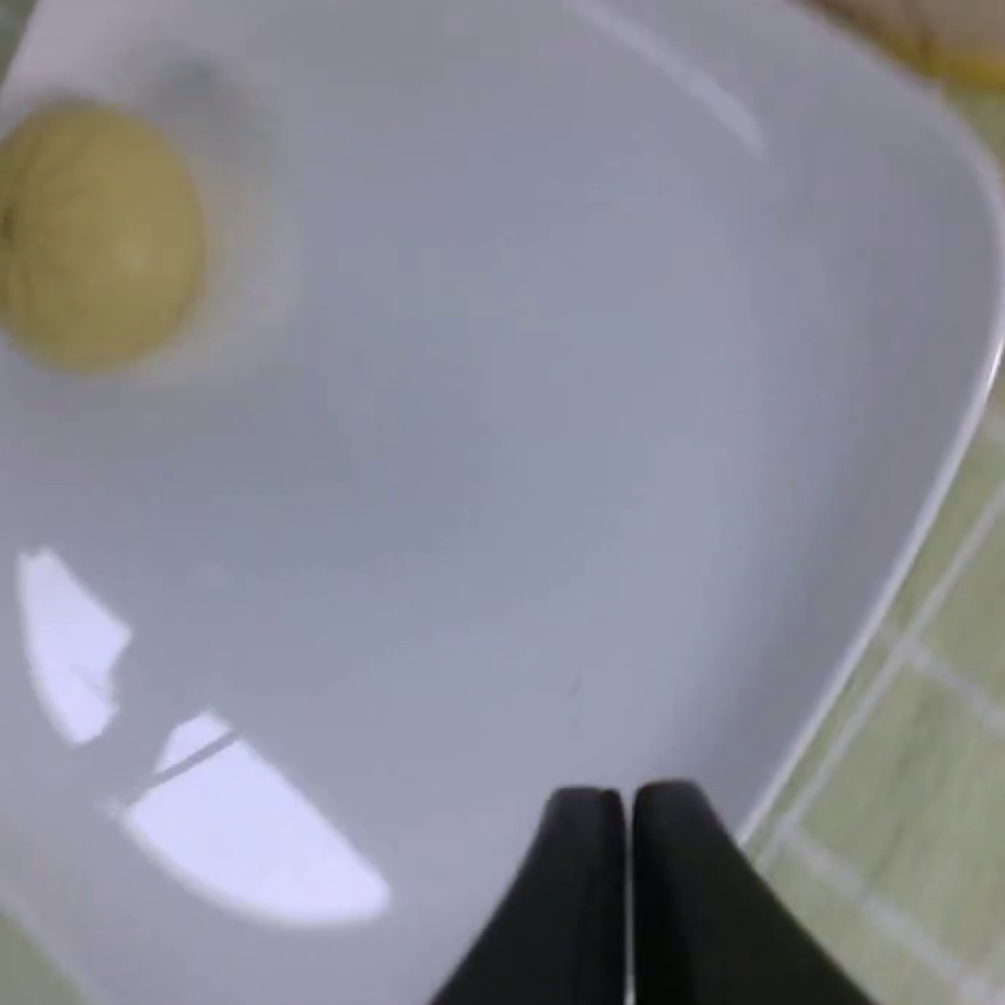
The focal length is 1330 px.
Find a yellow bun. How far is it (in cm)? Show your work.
Position in the image: (85, 214)
Endpoints: (37, 356), (136, 116)
Size in pixels = √((136 − 37)² + (356 − 116)²) = 260 px
Actual size ≈ 5.8 cm
Depth = focal length × actual size ÷ size in pixels = 1330 × 5.8 ÷ 260 = 29.7 cm
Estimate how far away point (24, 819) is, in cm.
33.5
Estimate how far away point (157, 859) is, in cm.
31.6
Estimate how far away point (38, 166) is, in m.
0.29
